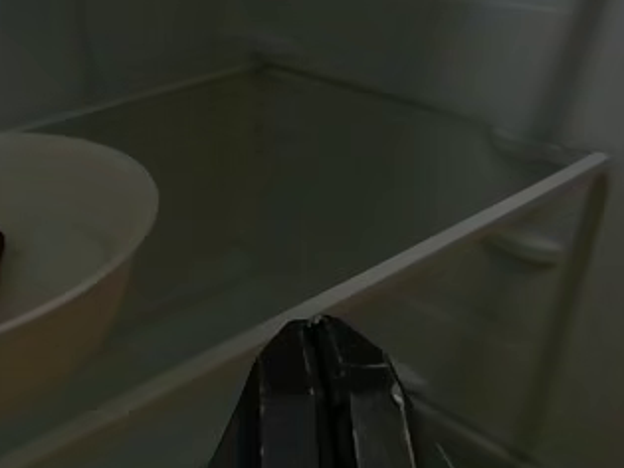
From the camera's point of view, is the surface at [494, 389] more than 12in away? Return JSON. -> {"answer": true}
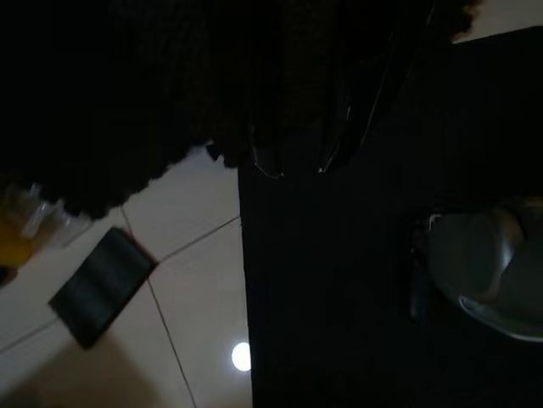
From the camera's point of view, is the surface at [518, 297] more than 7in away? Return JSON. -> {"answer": true}
